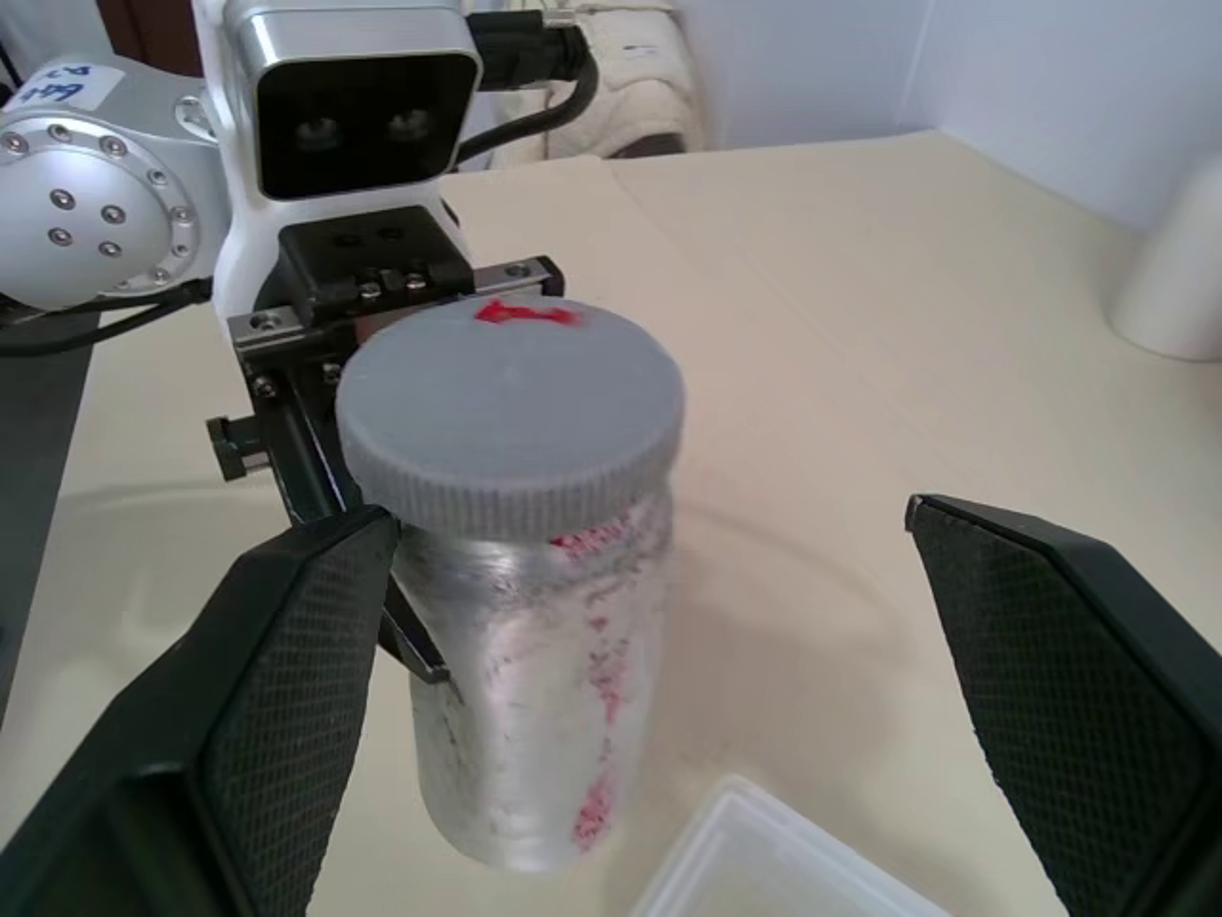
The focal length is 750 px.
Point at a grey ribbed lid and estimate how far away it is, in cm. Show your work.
Location: (506, 419)
Opposite edges: (338, 417), (680, 417)
Apparent size = 680 - 338 = 342 px
Physical size ≈ 4.9 cm
Depth = focal length * physical size / apparent size = 750 * 4.9 / 342 = 10.7 cm
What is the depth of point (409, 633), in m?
0.13
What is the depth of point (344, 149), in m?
0.15
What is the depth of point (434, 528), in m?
0.10
